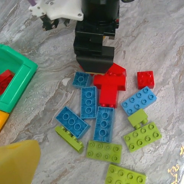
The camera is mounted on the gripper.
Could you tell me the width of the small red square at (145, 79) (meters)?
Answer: 0.032
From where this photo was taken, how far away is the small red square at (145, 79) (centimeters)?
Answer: 29.9
